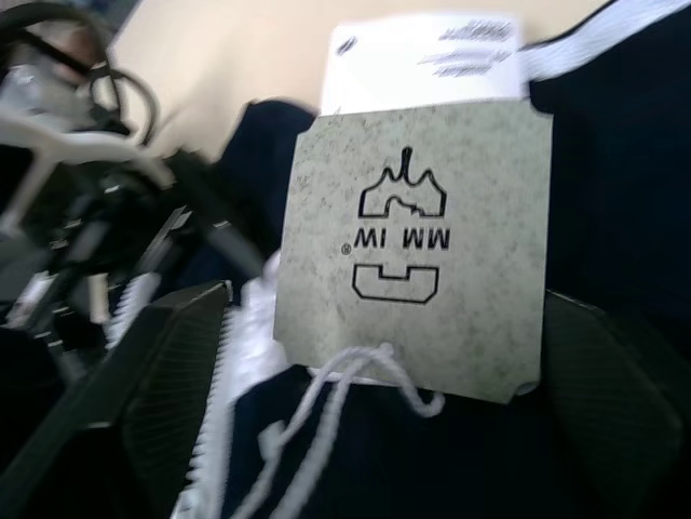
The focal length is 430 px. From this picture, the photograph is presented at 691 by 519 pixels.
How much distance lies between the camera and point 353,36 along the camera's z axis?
139 millimetres

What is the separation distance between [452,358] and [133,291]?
13.7cm

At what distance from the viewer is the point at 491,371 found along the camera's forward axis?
8.7cm

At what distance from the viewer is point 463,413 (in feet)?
0.288

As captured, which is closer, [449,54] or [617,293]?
[617,293]

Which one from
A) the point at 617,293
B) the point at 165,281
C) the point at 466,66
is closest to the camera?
the point at 617,293

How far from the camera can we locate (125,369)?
6.0 cm

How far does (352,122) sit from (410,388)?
0.063 metres

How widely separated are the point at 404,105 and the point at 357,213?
1.62 inches

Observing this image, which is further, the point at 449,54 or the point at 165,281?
the point at 165,281

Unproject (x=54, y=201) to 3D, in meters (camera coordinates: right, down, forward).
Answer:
(-0.099, -0.020, 0.146)

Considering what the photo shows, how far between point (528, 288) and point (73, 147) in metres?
0.147

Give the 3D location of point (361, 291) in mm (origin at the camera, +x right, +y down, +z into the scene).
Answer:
(5, 7, 97)

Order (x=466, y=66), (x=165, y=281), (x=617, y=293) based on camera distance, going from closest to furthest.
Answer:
1. (x=617, y=293)
2. (x=466, y=66)
3. (x=165, y=281)

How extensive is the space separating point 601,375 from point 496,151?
0.048 m

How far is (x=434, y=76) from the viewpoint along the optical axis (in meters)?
0.122

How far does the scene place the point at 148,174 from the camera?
0.166 metres

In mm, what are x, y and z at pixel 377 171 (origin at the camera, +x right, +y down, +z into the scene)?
(9, -20, 99)

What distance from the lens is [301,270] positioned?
104 mm

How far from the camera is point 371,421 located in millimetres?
92

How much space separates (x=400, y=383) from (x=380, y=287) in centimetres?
2.1

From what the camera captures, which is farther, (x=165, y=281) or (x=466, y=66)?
(x=165, y=281)

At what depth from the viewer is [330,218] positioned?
0.336 ft
